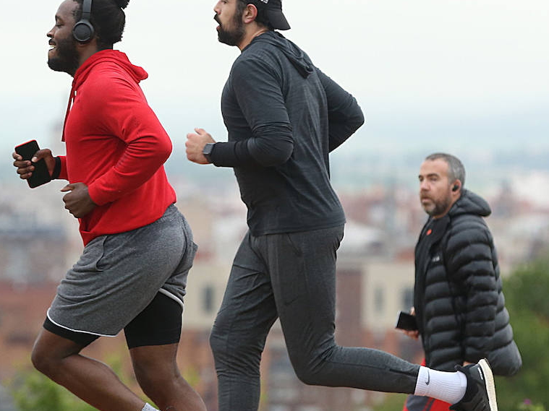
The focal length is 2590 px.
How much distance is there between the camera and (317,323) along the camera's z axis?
8841mm

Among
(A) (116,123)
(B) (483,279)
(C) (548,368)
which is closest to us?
(A) (116,123)

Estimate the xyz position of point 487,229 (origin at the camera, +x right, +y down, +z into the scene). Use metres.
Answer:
(0.89, 0.10, 10.94)

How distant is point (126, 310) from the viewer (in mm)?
8252

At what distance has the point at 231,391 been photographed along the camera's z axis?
30.3ft

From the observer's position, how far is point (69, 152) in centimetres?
857

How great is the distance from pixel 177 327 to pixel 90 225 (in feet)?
1.56

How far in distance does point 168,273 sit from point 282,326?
990mm

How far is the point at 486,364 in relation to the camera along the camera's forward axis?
934 centimetres

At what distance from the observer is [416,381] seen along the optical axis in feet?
29.5

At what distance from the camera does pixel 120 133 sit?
817cm

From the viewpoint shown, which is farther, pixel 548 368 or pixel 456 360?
pixel 548 368

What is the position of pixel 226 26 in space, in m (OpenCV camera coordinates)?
(-0.17, -0.63, 9.12)

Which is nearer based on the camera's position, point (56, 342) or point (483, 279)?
point (56, 342)

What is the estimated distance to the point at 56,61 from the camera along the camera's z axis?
28.6 feet

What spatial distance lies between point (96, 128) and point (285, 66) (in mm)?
822

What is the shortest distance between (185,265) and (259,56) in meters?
0.75

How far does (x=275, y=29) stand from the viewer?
9.13 m

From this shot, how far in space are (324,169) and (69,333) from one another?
130 centimetres

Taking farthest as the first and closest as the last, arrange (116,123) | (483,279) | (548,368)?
(548,368) > (483,279) > (116,123)

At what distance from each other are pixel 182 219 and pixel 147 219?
16.6 inches

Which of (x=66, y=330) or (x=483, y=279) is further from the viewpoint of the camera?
(x=483, y=279)

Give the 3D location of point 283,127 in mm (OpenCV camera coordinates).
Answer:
(31, -256, 8516)
